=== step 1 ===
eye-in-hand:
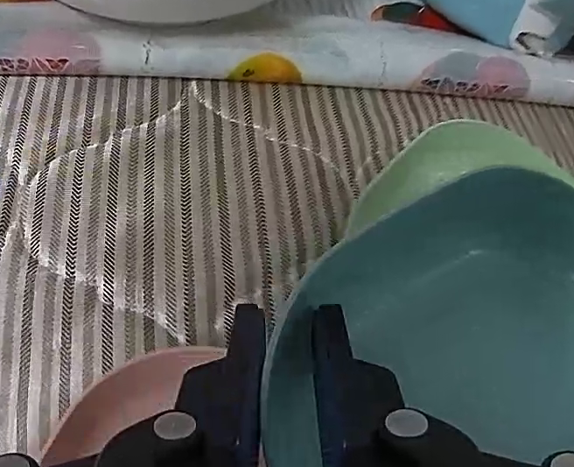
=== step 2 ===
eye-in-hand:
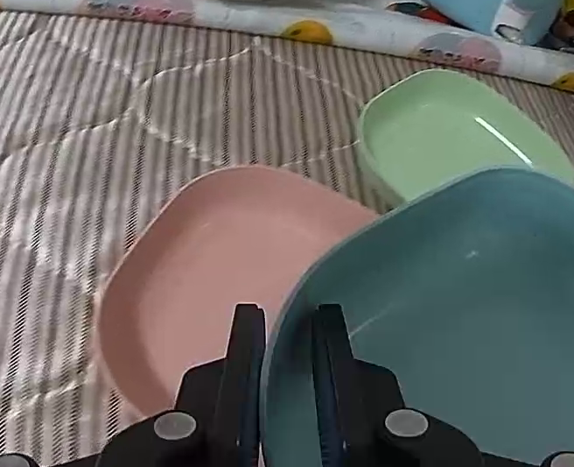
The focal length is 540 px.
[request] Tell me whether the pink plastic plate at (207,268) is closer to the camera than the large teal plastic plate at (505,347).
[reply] no
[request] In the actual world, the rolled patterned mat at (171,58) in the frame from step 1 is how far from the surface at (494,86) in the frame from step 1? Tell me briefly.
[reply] Around 0.186m.
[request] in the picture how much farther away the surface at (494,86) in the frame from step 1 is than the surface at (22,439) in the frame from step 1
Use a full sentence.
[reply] The surface at (494,86) in the frame from step 1 is farther by 0.130m.
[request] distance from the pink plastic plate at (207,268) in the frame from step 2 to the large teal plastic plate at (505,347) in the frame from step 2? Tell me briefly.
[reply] Estimated: 0.145m.
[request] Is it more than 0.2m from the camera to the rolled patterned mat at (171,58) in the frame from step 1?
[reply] yes
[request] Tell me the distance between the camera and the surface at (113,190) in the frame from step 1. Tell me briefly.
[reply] Estimated at 0.224m.
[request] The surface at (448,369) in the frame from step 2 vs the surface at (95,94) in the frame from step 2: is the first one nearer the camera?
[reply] yes
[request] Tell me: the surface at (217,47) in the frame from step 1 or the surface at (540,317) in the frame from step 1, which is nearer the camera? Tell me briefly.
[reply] Closer: the surface at (540,317) in the frame from step 1
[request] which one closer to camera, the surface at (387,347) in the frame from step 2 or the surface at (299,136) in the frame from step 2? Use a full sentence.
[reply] The surface at (387,347) in the frame from step 2 sits closer.
